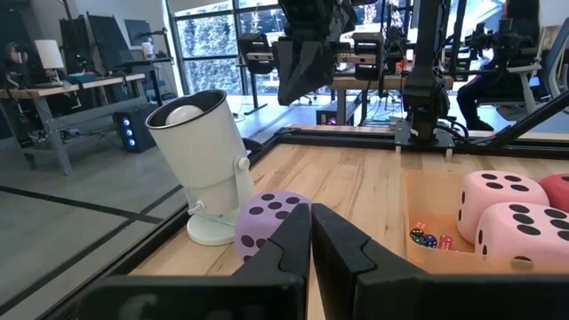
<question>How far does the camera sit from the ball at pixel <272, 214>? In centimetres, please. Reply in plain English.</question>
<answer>In this image, the depth of the ball at pixel <272, 214> is roughly 32.4 centimetres.</answer>
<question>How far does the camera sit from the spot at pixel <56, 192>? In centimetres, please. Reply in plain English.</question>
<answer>In this image, the depth of the spot at pixel <56, 192> is roughly 255.1 centimetres.</answer>
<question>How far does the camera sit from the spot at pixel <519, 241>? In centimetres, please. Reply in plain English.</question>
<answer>In this image, the depth of the spot at pixel <519, 241> is roughly 25.9 centimetres.</answer>
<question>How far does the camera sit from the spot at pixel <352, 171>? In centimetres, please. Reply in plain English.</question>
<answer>In this image, the depth of the spot at pixel <352, 171> is roughly 60.3 centimetres.</answer>
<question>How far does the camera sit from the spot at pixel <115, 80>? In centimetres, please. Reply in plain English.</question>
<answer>In this image, the depth of the spot at pixel <115, 80> is roughly 322.5 centimetres.</answer>
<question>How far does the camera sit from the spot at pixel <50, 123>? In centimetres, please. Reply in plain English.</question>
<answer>In this image, the depth of the spot at pixel <50, 123> is roughly 273.7 centimetres.</answer>
